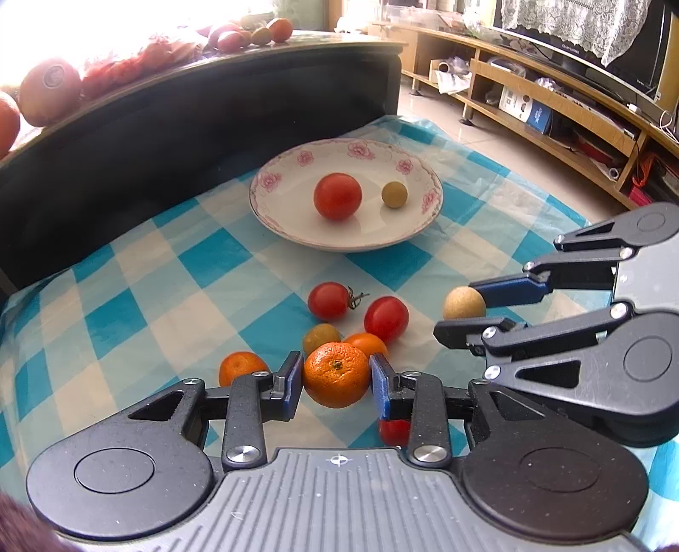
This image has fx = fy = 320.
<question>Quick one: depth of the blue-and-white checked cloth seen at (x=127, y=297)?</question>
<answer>roughly 23.1 centimetres</answer>
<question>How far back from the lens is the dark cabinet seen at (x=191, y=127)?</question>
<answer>roughly 27.4 centimetres</answer>
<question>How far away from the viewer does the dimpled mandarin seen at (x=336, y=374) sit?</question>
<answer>roughly 13.0 centimetres</answer>
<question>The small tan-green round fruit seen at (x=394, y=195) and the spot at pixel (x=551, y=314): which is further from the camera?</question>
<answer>the small tan-green round fruit seen at (x=394, y=195)</answer>
